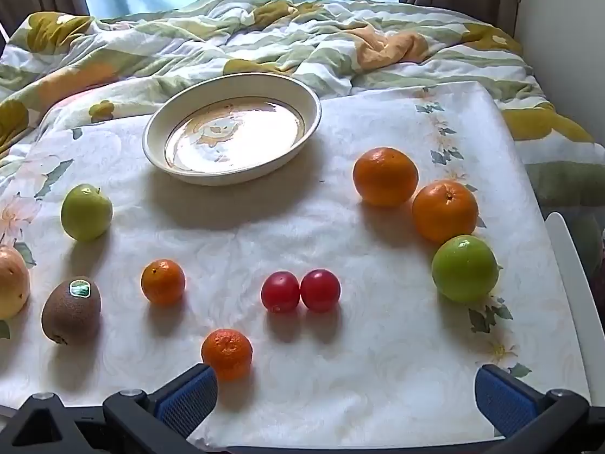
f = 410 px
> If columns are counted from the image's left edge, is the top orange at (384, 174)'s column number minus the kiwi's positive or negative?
Positive
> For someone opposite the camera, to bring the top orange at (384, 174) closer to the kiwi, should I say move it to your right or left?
Right
